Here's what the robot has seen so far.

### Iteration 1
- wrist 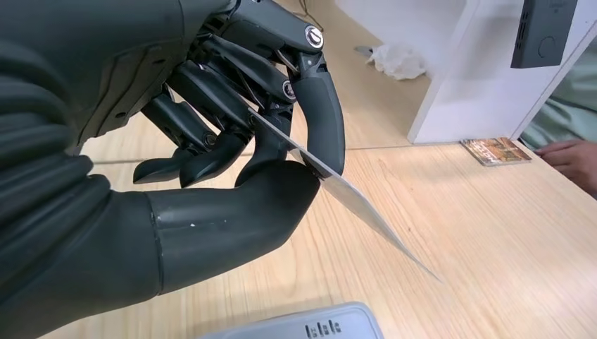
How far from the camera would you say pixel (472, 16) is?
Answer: 325mm
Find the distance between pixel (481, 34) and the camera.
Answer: 341mm

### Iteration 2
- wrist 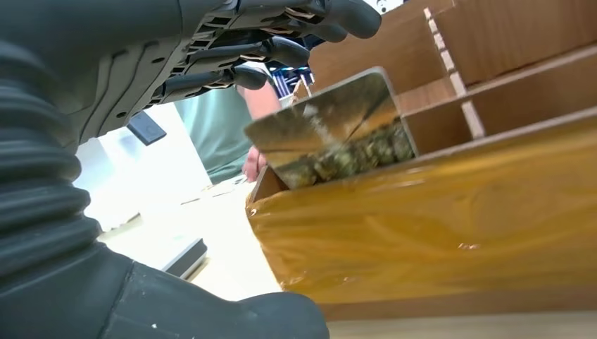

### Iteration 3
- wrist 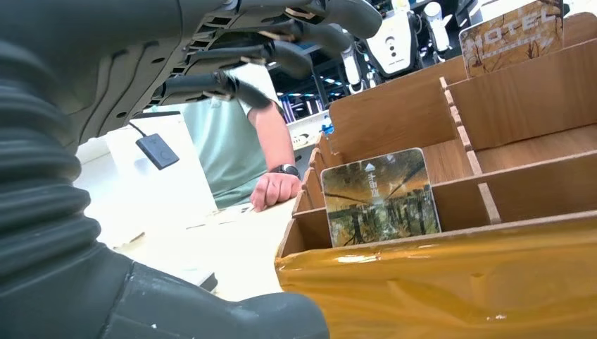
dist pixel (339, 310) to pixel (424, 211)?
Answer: 61mm
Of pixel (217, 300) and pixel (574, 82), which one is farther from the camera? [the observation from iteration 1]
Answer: pixel (574, 82)

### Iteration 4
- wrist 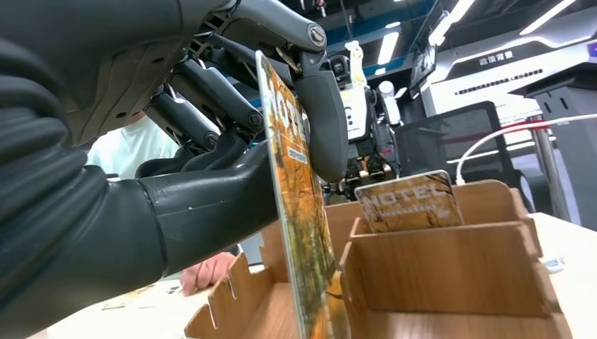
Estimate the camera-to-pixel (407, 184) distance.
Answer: 195mm
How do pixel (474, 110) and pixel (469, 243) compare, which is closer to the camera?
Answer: pixel (469, 243)
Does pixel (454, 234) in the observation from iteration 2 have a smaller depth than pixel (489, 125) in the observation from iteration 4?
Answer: yes
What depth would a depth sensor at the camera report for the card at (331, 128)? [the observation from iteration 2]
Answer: 106mm
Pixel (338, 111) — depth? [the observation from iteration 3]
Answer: 270mm
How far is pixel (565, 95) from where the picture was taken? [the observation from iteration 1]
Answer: 567mm
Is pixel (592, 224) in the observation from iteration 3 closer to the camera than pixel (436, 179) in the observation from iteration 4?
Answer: yes
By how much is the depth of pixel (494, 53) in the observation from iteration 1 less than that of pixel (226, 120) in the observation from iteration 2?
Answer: 567mm
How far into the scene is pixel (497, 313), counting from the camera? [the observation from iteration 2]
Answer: 118mm
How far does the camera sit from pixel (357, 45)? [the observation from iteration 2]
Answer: 238mm
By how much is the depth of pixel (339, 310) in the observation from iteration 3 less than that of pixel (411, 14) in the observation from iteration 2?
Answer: 76mm
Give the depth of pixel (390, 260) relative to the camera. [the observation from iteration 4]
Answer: 211mm
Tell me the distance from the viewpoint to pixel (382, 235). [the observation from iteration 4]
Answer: 210mm
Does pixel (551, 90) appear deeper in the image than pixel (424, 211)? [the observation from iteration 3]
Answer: yes
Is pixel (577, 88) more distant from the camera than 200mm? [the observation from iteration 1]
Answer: yes
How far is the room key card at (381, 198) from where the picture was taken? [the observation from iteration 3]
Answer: 152mm
